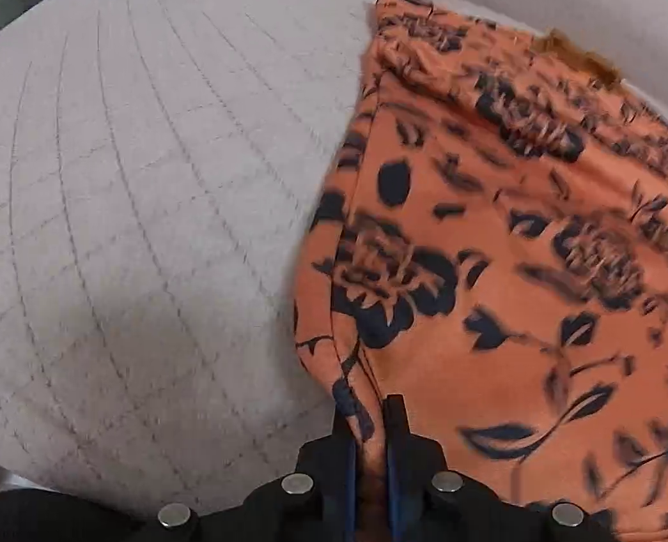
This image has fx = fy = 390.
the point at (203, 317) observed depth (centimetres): 14.6
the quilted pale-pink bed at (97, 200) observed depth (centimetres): 17.2
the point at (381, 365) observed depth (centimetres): 13.4
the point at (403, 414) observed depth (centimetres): 10.3
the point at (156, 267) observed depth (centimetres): 15.4
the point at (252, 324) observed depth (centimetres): 14.7
